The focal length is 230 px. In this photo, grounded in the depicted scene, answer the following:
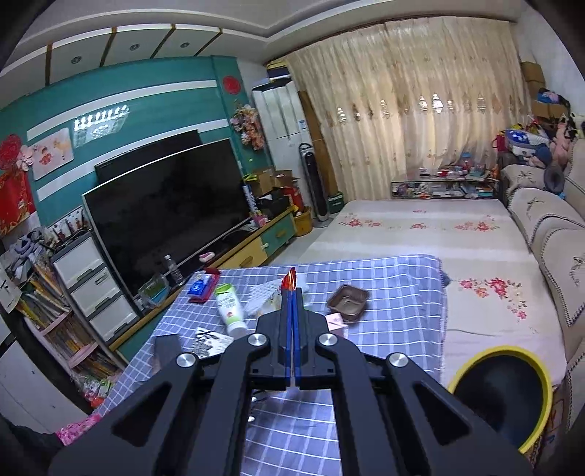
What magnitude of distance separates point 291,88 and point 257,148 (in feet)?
2.749

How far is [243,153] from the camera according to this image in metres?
2.363

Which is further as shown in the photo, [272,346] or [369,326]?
[369,326]

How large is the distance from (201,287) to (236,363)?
0.564 metres

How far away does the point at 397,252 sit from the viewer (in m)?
1.400

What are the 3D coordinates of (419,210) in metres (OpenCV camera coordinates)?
(1.201, -0.275, 1.849)

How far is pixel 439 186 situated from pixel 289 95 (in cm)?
196.2

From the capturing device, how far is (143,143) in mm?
1502

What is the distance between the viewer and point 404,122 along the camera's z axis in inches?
83.00

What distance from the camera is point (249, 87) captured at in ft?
7.686

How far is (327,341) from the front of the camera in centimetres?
7.6

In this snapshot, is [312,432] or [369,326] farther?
[369,326]

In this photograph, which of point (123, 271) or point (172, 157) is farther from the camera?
point (172, 157)

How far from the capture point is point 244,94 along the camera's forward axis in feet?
7.531

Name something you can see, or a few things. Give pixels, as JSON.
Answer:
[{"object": "thin red wrapper", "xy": [290, 280]}]

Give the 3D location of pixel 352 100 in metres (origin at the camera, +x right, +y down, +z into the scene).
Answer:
(0.742, -1.675, 2.260)

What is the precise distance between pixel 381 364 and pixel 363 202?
101.79 inches

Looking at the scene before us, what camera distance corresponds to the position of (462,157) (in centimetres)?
188.0
